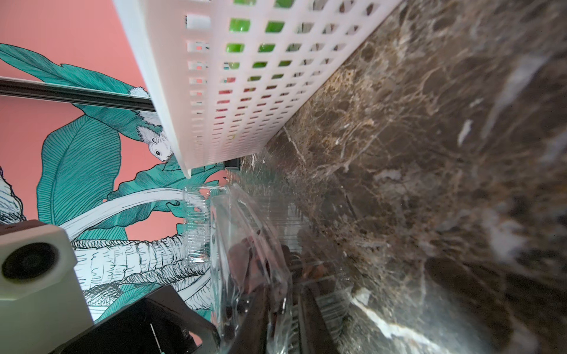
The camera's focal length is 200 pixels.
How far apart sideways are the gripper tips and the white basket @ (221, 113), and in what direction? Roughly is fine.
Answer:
4 centimetres left
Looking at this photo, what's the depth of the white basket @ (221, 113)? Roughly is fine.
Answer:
13 centimetres
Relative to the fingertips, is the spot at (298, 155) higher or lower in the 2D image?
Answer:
higher
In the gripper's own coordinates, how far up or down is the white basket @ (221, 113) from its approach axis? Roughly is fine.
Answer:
7 centimetres up
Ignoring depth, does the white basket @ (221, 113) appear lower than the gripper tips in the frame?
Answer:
no
